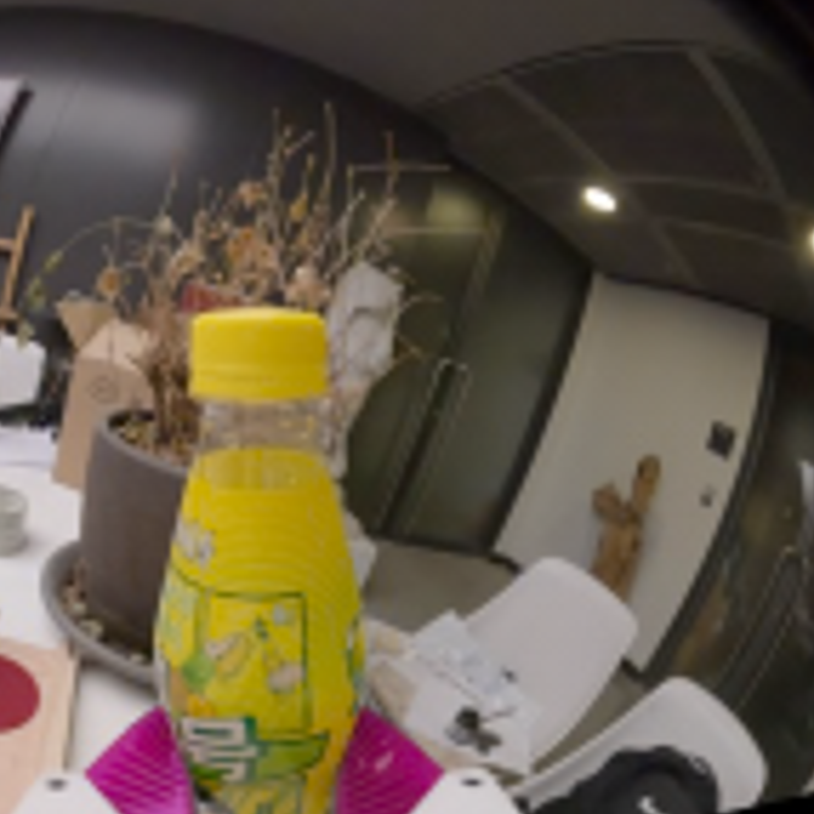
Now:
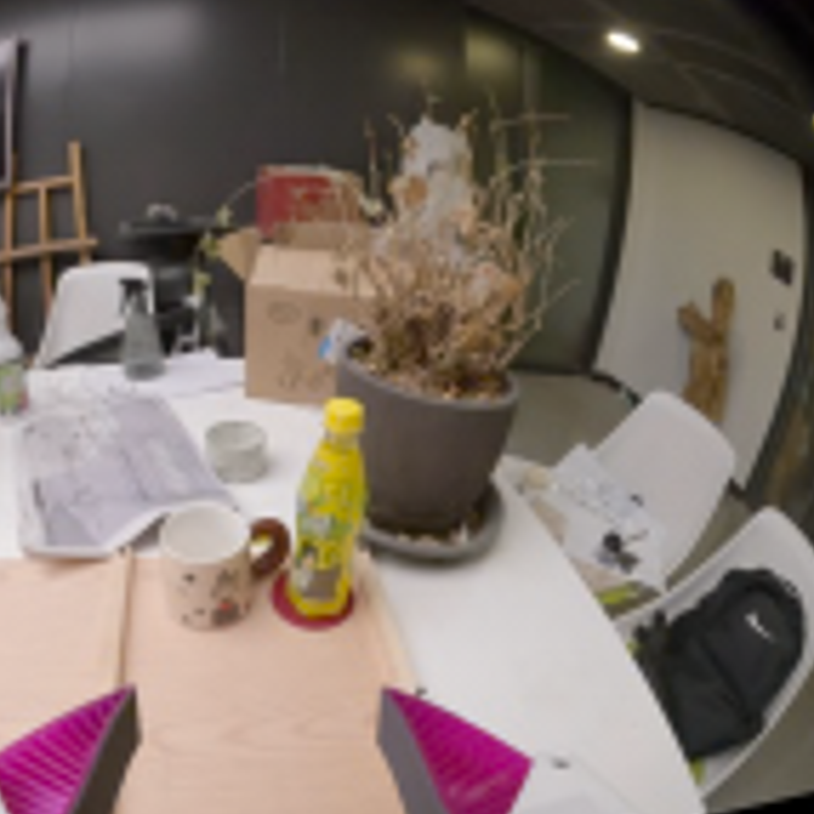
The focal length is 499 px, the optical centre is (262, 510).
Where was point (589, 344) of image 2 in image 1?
[492, 524]
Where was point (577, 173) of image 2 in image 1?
[514, 347]
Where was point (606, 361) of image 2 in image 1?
[507, 542]
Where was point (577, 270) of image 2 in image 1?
[492, 447]
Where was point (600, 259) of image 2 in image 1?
[519, 437]
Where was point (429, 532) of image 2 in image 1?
hidden
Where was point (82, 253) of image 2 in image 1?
out of view
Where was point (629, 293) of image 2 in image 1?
[543, 474]
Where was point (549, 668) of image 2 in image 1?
out of view
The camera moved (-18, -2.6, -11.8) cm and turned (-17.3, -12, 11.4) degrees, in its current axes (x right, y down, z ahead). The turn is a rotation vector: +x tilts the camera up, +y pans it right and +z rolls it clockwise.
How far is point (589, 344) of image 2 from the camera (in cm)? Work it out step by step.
Match in image 1: (492, 524)
Lens distortion: too large to triangulate
Estimated depth ≈ 322.5 cm
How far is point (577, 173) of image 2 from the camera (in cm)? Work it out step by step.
Match in image 1: (514, 347)
Lens distortion: too large to triangulate
Estimated depth ≈ 229.8 cm
